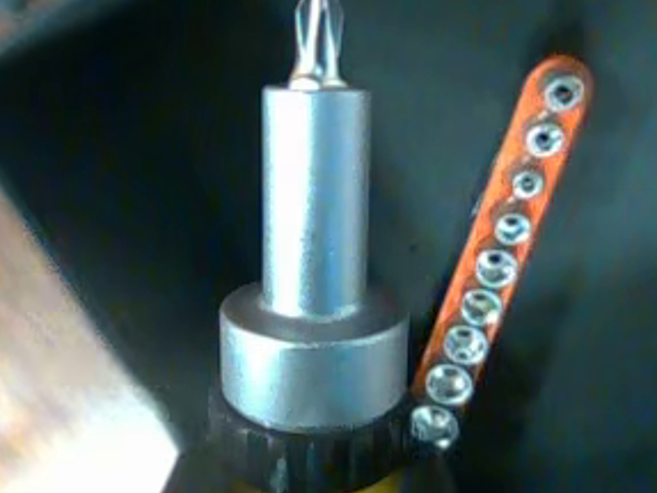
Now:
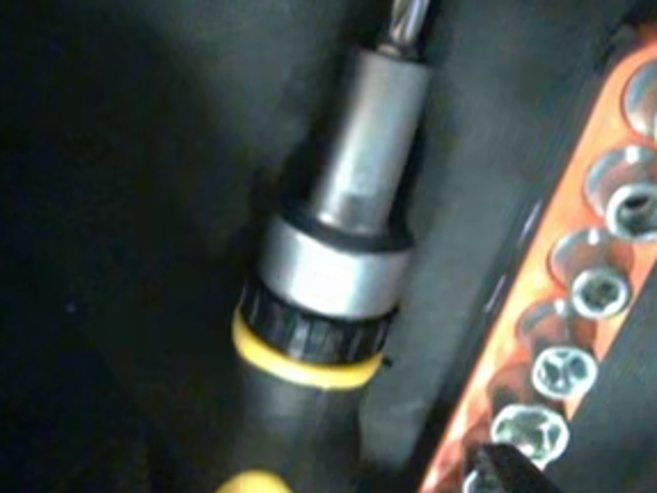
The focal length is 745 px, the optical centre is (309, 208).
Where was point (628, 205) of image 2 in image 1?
[538, 140]
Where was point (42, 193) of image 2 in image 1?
[210, 153]
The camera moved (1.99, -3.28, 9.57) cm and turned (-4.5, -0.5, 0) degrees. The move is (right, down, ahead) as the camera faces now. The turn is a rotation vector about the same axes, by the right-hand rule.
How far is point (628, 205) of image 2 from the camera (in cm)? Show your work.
Match in image 1: (538, 140)
Lens distortion: small
Corrected for the turn = (538, 140) rotated by (4.5, 0.5, 0) degrees = (548, 80)
Shift in y = 80 - 205 = -125 px
Pixels from centre = 80 - 208 = -128 px
Depth = (focal length * move down - pixels from centre * move ahead) / shift = (745 * (-3.28) - (-128) * 9.57) / (-125) = (-2443.6 - (-1224.96)) / (-125) = -1218.64 / (-125) = 9.7 cm
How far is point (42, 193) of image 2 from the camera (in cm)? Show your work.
Match in image 1: (210, 153)
Lens distortion: small
Corrected for the turn = (210, 153) rotated by (4.5, 0.5, 0) degrees = (216, 94)
Shift in x = 216 - 42 = 174 px
Pixels from centre = 216 - 309 = -93 px
Depth = (focal length * move right - pixels from centre * move ahead) / shift = (745 * 1.99 - (-93) * 9.57) / 174 = (1482.55 - (-890.01)) / 174 = 2372.56 / 174 = 13.6 cm
